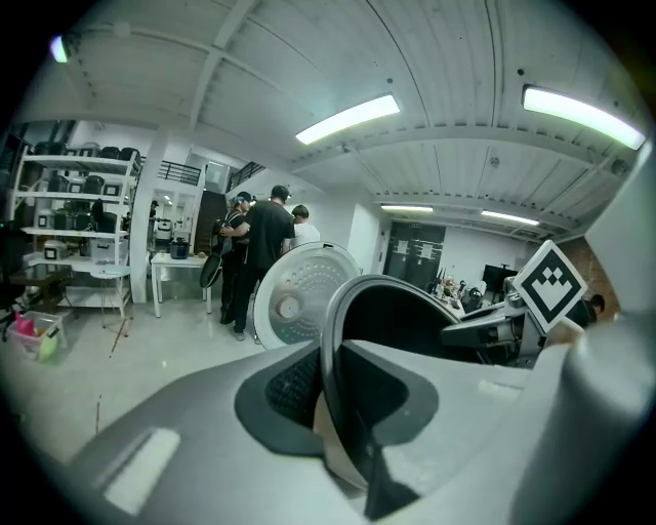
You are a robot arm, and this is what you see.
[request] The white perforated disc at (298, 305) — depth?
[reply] 11.5in
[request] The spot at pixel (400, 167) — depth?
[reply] 92.1in
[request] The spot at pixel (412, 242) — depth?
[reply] 186.9in
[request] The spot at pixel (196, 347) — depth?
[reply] 47.4in
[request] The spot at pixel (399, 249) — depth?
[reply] 198.0in
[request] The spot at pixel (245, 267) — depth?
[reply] 58.4in
